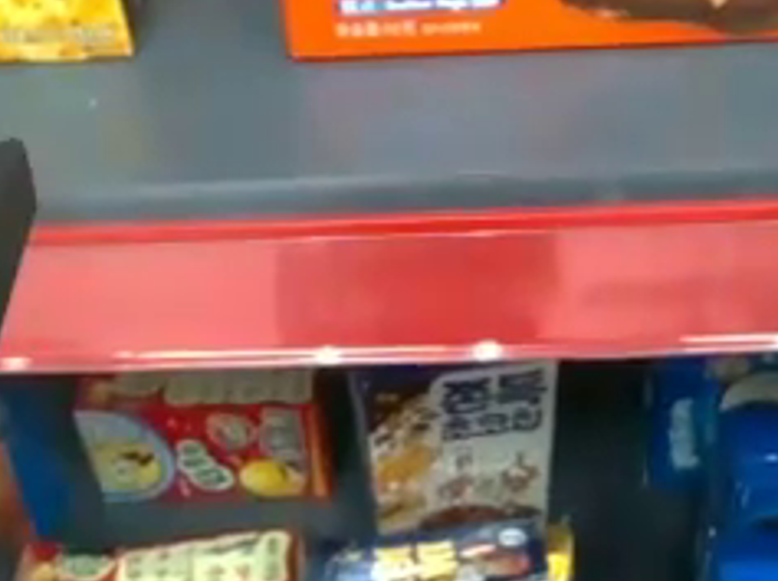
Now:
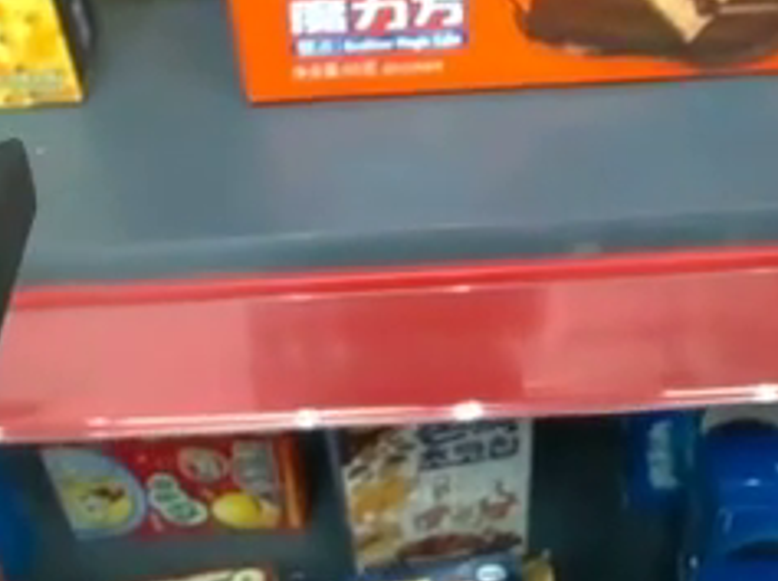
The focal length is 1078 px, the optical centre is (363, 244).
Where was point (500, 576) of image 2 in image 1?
[521, 539]
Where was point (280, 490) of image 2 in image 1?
[306, 459]
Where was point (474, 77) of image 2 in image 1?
[509, 37]
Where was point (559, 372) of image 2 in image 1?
[581, 315]
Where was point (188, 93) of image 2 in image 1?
[235, 50]
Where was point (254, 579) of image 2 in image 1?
[280, 540]
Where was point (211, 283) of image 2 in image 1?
[256, 224]
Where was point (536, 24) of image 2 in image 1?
out of view
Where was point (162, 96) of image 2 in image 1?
[209, 52]
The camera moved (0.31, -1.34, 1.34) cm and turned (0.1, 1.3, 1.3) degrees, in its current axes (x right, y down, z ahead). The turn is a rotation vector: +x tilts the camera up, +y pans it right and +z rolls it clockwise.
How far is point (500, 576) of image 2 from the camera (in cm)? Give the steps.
In image 1: (521, 539)
Lens distortion: small
Without the rotation = (521, 539) rotated by (-0.1, -1.3, -1.3) degrees = (503, 537)
Disparity in y = 537 - 576 = -39 px
Pixels from centre = 537 - 244 = 293 px
Depth = (focal length * move down - pixels from centre * move ahead) / disparity = (1078 * (-1.34) - 293 * 1.34) / (-39) = (-1444.52 - 392.62) / (-39) = -1837.14 / (-39) = 47.1 cm
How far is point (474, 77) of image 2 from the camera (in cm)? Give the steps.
In image 1: (509, 37)
Lens distortion: small
Without the rotation = (509, 37) rotated by (-0.1, -1.3, -1.3) degrees = (479, 37)
Disparity in y = 37 - 77 = -40 px
Pixels from centre = 37 - 244 = -207 px
Depth = (focal length * move down - pixels from centre * move ahead) / disparity = (1078 * (-1.34) - (-207) * 1.34) / (-40) = (-1444.52 - (-277.38)) / (-40) = -1167.14 / (-40) = 29.2 cm
